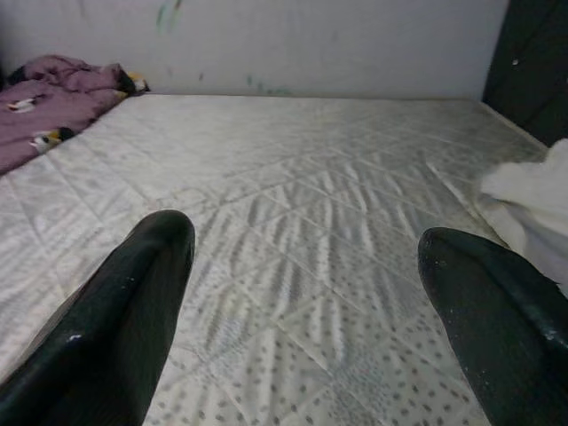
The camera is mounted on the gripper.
Could you check which is nearer to the camera, the surface at (353, 276) or the surface at (17, 82)? -> surface at (353, 276)
how far away is the purple blanket at (53, 101) from the camera in this shot
Report lengths in metres. Just the number. -> 1.184
how far away is the surface at (59, 293) from the camera in this shot
Report lengths in metres. Just the number. -> 0.500
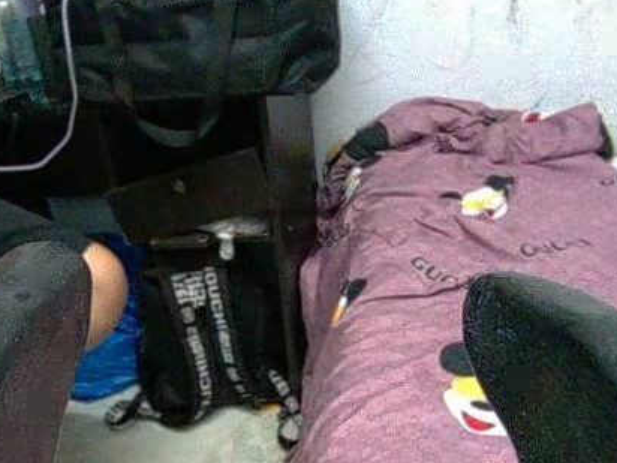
Could you check which is nearer to the camera, the surface at (20, 101) or the surface at (497, 282)? -> surface at (497, 282)
how far away is the large black bag at (214, 9) from the camera in this shot
Report lengths in metres. Just the number. -> 0.852
how far away is the surface at (316, 221) from the camera in this shot
Report lengths in metres. Just the number. -> 1.309
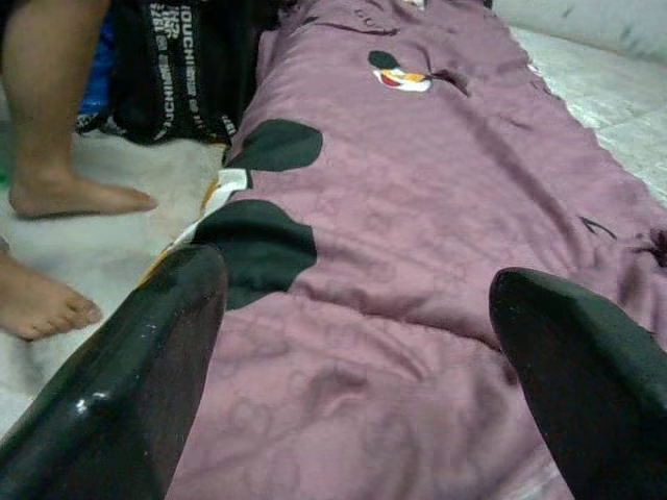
Could you check which is nearer to the camera, the surface at (161, 344) or the blanket at (417, 208)? -> surface at (161, 344)
how far away is the surface at (235, 216) from the camera in this shot
Report lengths in metres. Just the number. -> 0.258
how far away is the surface at (123, 94) from the camera in this shot
Report lengths in metres. Just the number. -> 1.017
